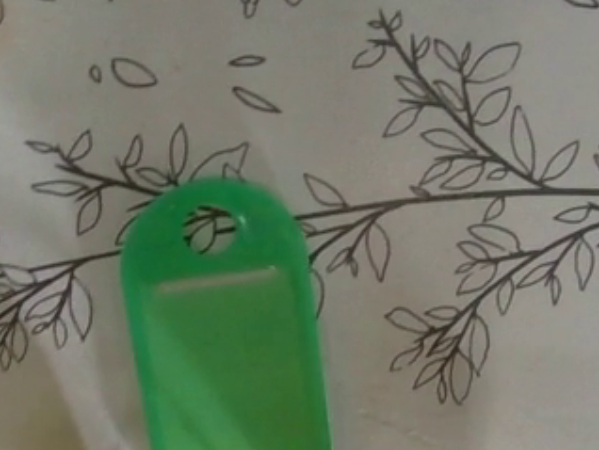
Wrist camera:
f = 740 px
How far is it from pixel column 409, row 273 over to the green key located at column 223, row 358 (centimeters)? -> 2.5
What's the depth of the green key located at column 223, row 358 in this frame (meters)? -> 0.087
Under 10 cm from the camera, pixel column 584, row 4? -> Yes
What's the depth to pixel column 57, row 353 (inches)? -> 3.4
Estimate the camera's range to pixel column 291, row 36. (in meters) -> 0.082
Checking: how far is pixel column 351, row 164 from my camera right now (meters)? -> 0.087
